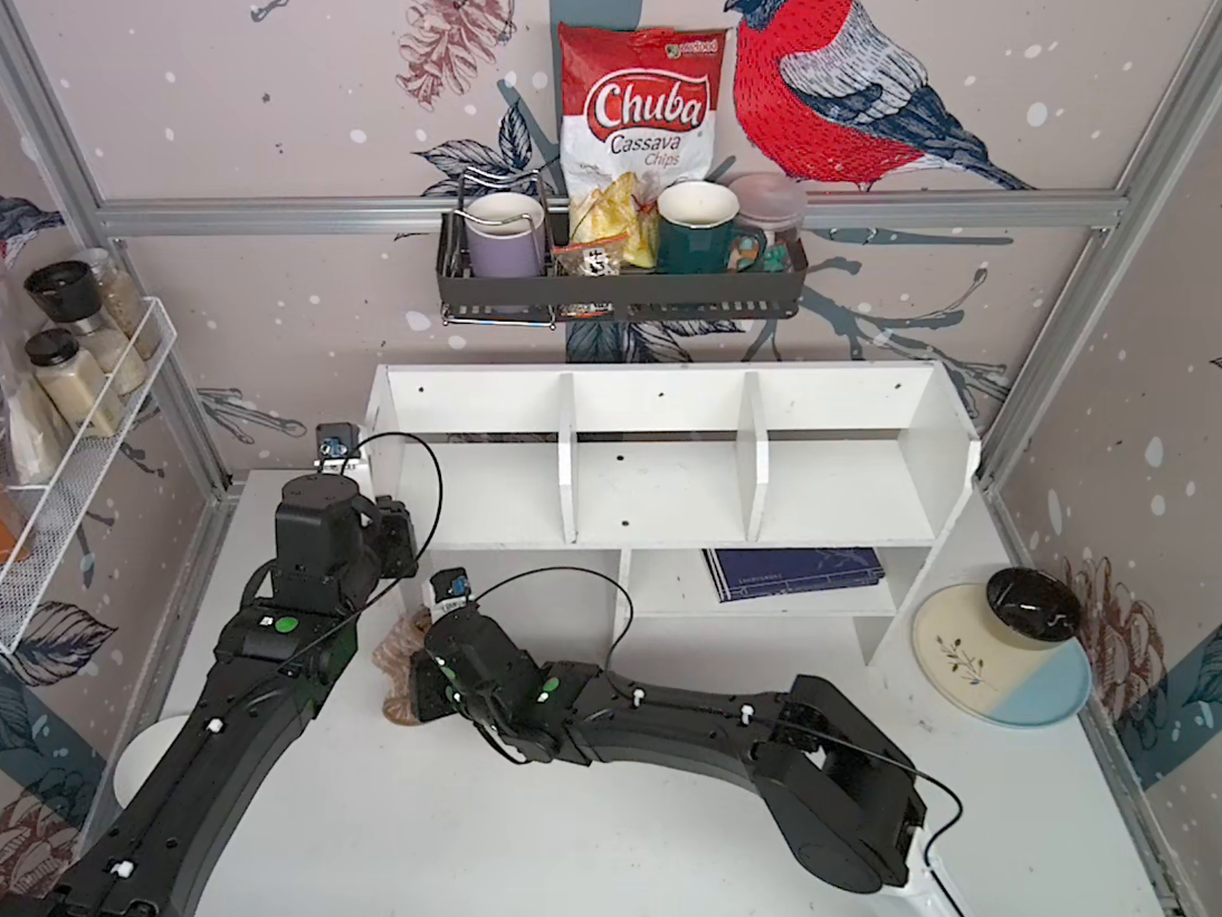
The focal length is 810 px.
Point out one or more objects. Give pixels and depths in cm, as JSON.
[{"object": "red Chuba chips bag", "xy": [648, 110], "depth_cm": 80.1}, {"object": "clear plastic bag", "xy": [31, 452], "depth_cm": 71.4}, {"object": "lilac mug", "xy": [505, 229], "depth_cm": 81.6}, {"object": "pink lidded jar", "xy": [773, 206], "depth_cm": 85.7}, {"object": "dark blue book", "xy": [737, 570], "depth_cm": 92.5}, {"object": "green mug", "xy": [698, 229], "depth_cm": 80.9}]
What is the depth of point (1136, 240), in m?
0.958
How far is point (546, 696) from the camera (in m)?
0.700
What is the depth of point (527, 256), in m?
0.838
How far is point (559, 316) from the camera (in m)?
0.894
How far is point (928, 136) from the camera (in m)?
0.923
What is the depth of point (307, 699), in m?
0.555
